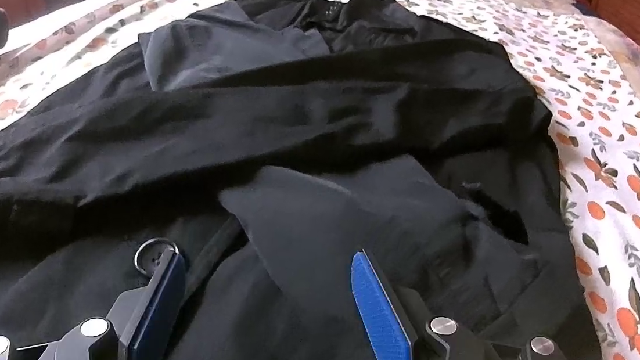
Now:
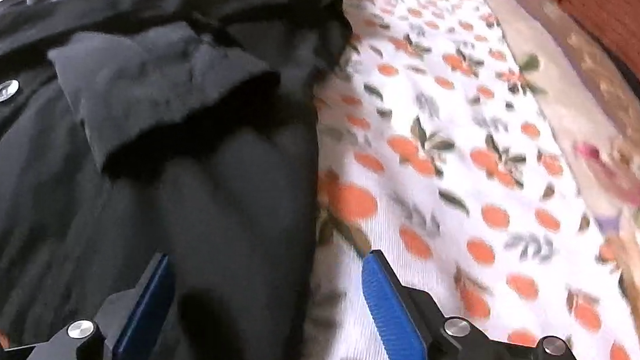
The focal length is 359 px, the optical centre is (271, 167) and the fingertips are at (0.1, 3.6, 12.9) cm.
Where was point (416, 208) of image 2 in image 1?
out of view
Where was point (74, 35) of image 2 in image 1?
[262, 171]
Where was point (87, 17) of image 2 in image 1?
[264, 131]
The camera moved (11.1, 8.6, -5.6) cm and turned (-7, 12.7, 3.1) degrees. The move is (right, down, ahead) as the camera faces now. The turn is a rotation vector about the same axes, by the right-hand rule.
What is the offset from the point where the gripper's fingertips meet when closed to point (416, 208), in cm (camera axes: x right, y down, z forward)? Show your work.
Same point in image 1: out of view, so can't triangulate
Depth ≈ 18.6 cm
Right of the camera ≈ 8.1 cm
Down from the camera ≈ 2.3 cm
From the fingertips = (right, down, depth) - fingertips = (8.1, 2.3, 18.6) - (0.1, 3.6, 12.9) = (8.0, -1.3, 5.7) cm
Would closing now pinch that exact spot? no
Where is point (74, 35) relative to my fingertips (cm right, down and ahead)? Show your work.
Same point in image 1: (262, 171)
Lens distortion: too large to triangulate
Depth ≈ 24.4 cm
Right of the camera ≈ -15.9 cm
Down from the camera ≈ -10.6 cm
From the fingertips = (right, down, depth) - fingertips = (-15.9, -10.6, 24.4) - (0.1, 3.6, 12.9) = (-16.0, -14.2, 11.5) cm
Would closing now pinch that exact spot? no
